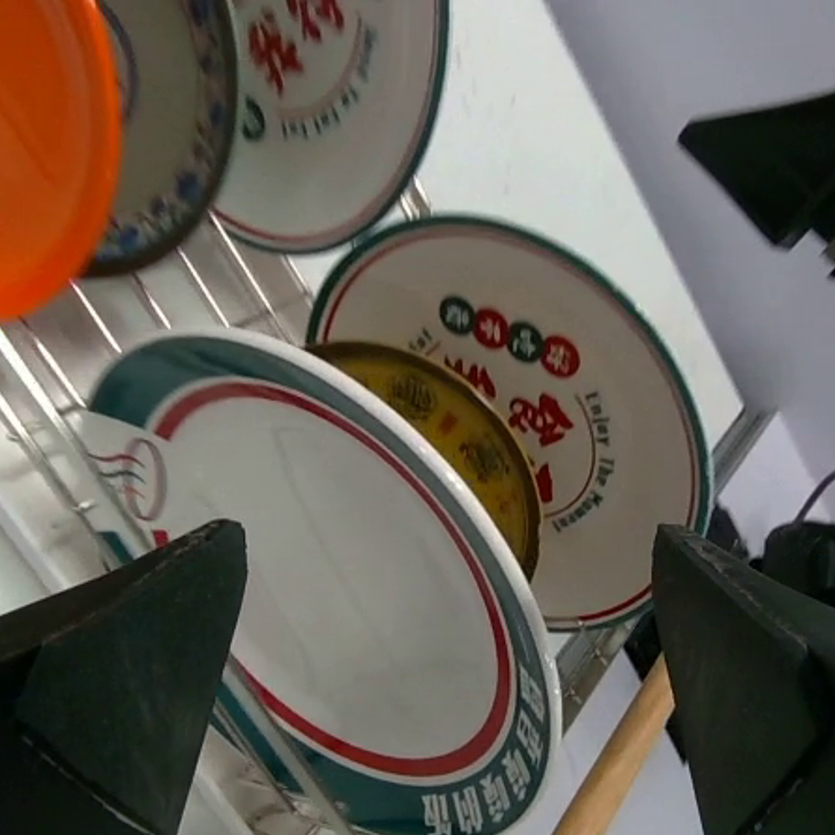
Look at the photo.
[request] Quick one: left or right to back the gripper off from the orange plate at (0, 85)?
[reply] Right.
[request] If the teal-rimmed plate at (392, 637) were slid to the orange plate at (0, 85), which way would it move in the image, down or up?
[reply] Up.
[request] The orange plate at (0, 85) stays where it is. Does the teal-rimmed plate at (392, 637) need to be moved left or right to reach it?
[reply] Left.
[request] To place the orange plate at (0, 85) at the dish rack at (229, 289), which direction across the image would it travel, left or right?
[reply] Right.
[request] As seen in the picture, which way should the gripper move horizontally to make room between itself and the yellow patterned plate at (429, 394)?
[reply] Right.
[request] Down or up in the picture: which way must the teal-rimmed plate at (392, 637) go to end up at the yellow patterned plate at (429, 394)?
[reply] Up.
